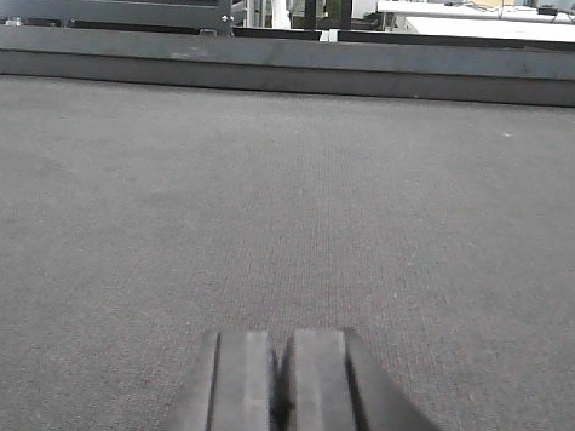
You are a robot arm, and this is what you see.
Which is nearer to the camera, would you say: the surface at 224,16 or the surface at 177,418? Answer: The surface at 177,418
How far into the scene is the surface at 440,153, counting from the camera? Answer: 0.698 m
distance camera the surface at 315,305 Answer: 0.400 m
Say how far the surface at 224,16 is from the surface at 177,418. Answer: 1.639 m
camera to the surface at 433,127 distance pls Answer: 0.795 m
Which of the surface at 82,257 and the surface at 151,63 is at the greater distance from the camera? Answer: The surface at 151,63
